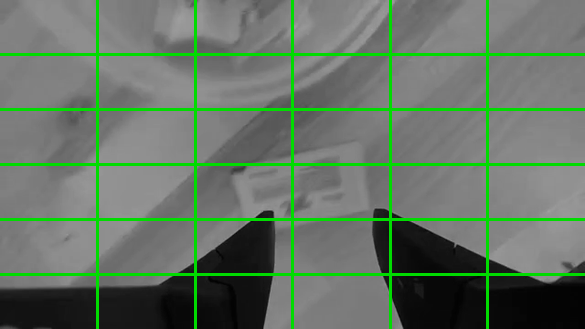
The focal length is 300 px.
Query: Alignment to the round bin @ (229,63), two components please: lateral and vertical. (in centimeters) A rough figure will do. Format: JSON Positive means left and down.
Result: {"left_cm": 4, "down_cm": -5}
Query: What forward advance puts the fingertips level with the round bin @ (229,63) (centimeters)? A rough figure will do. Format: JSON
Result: {"result_cm": 4}
